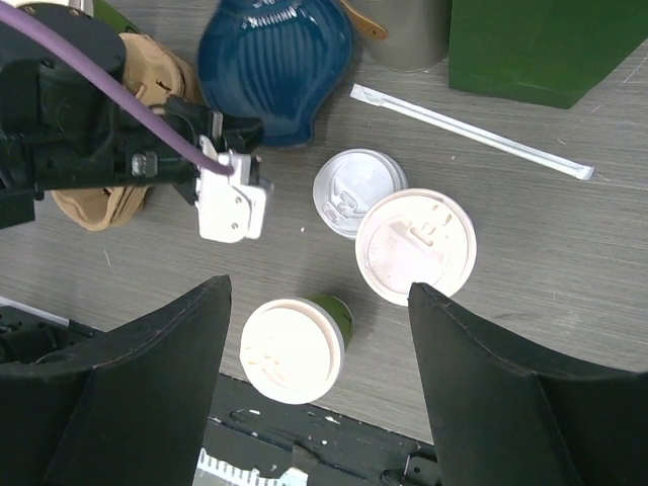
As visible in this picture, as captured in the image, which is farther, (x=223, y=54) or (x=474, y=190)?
(x=223, y=54)

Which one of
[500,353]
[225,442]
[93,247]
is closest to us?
[500,353]

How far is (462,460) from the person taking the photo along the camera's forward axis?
93 millimetres

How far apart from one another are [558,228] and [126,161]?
14.57 inches

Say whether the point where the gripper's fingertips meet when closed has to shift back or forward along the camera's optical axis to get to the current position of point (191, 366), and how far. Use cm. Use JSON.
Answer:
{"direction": "back", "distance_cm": 4.2}

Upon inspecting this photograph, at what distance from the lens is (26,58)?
0.634 ft

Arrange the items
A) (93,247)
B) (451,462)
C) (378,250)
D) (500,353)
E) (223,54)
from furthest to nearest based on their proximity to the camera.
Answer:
(93,247)
(223,54)
(378,250)
(451,462)
(500,353)

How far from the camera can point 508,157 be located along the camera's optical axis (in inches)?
14.77

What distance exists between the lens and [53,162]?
246 mm

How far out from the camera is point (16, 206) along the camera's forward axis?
237 millimetres

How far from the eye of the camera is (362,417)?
42.6 centimetres

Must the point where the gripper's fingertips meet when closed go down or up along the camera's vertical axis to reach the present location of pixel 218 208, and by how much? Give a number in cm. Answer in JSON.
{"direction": "up", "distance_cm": 4.1}

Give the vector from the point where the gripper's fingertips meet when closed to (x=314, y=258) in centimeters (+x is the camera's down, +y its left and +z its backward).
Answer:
(0.0, 0.9, -28.7)

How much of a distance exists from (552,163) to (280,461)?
42.6 cm

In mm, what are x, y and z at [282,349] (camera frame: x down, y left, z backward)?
(88, 35, -324)

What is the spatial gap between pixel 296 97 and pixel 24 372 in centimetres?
39.2

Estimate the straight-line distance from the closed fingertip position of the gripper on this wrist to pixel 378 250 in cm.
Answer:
15.7

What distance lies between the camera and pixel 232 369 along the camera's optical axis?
0.471m

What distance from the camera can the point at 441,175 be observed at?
1.292ft

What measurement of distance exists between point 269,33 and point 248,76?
1.91 inches

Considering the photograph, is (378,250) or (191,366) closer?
(191,366)

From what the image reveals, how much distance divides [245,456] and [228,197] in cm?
34.7

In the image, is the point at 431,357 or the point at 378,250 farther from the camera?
the point at 378,250

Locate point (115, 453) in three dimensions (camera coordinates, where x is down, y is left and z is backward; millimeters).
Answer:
(38, 38, -71)

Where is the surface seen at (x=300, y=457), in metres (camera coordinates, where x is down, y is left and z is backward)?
(0.242, 0.029, -0.443)

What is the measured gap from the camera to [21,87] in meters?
0.202

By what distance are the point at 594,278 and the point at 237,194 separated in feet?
1.064
